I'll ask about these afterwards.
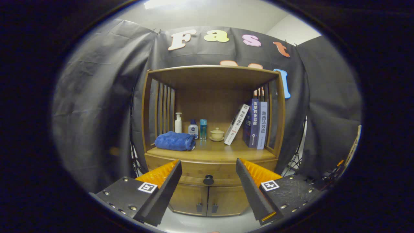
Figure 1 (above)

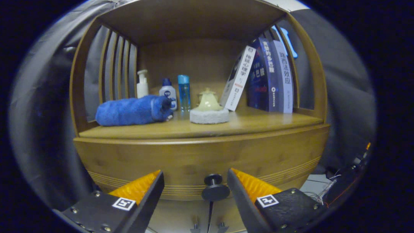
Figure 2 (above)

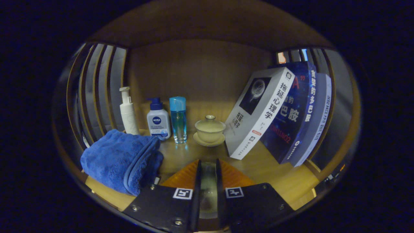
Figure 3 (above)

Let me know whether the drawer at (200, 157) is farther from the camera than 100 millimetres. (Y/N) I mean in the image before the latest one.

Y

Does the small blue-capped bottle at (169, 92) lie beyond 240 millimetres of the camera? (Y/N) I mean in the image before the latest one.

Y

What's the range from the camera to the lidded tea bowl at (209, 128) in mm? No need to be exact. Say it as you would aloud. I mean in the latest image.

Two hundred forty-seven millimetres

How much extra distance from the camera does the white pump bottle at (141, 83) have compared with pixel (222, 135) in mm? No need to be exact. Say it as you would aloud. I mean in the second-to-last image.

Two hundred twenty-three millimetres

